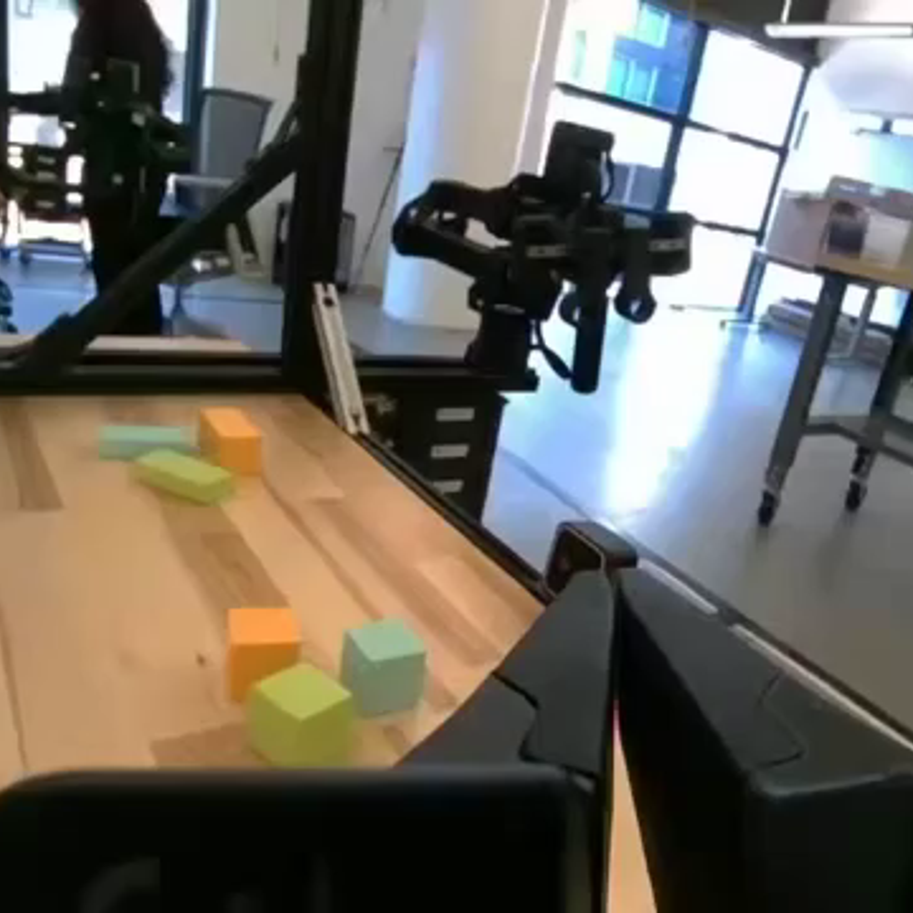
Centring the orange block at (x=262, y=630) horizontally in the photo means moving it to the right.
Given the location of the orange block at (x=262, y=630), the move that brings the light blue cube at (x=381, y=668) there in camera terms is 5.4cm to the left, 1.7cm up and 0.1cm forward.
